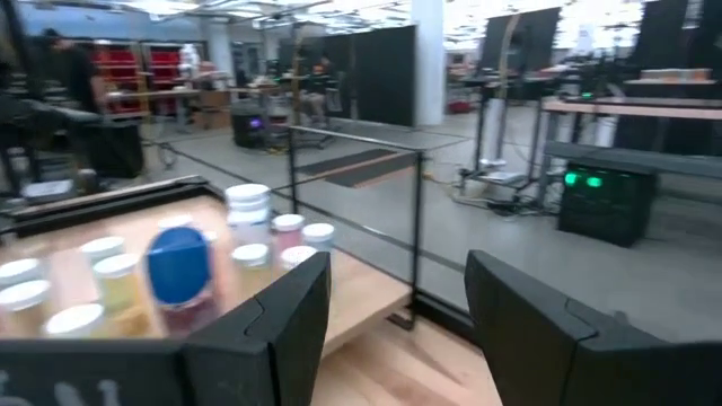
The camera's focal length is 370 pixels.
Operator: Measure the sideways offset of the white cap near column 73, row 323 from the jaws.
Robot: 7.2 in left
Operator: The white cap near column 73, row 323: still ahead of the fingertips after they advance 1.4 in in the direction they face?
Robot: yes
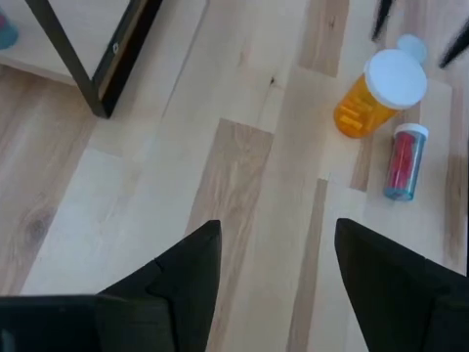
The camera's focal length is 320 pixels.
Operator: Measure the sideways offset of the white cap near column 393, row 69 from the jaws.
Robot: 3.6 in right
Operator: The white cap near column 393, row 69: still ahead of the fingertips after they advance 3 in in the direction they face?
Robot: yes
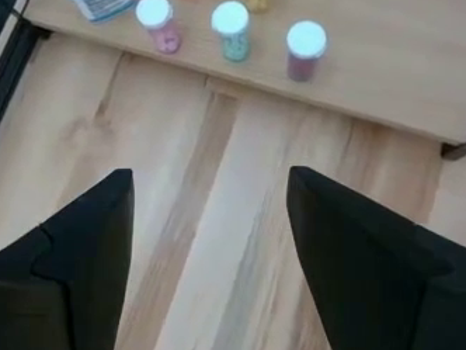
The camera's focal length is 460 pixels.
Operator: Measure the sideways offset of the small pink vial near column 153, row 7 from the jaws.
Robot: 0.9 in left
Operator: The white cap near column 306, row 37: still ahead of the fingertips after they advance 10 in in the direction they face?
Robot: no
